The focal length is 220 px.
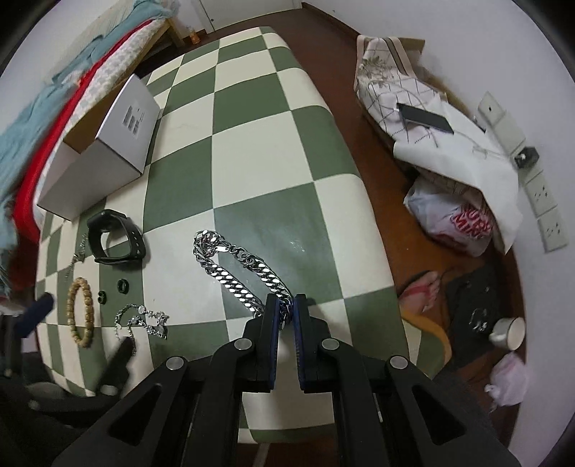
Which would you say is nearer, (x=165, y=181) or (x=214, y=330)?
(x=214, y=330)

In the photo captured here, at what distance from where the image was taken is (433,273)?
467 millimetres

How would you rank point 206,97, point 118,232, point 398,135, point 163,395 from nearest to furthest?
1. point 163,395
2. point 118,232
3. point 206,97
4. point 398,135

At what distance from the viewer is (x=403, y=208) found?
536mm

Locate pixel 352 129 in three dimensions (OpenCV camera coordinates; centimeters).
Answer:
(21.7, -37.7, 63.7)

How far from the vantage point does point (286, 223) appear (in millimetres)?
137

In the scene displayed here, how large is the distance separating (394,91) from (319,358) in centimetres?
62.3

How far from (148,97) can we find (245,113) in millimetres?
136

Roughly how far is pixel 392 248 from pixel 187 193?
0.499 metres

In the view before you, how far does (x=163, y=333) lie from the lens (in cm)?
13.2

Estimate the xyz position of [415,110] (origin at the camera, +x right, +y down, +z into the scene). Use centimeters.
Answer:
(31.3, -32.4, 39.6)

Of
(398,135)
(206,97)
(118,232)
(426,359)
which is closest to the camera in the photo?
(426,359)

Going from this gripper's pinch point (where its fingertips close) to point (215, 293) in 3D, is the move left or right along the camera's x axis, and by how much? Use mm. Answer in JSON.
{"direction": "left", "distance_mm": 46}

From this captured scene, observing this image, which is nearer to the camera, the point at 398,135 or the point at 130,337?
the point at 130,337

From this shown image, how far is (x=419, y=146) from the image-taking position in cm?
37.4

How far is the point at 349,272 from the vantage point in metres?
0.123

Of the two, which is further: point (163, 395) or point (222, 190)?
point (222, 190)

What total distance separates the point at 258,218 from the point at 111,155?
151 millimetres

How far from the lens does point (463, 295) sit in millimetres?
435

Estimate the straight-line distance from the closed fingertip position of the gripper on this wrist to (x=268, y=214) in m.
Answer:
0.058

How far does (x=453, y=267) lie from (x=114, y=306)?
678mm

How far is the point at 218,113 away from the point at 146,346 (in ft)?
0.702

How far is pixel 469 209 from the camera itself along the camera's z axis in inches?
13.33

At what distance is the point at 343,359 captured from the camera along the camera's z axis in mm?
67

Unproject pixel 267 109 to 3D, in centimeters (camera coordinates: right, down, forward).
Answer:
(-1.7, -11.8, 16.8)

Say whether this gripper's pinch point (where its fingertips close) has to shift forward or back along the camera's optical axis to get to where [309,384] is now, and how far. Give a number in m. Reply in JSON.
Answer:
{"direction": "back", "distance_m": 0.065}

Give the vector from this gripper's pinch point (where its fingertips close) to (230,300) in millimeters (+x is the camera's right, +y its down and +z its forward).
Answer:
(-35, -2, 1)
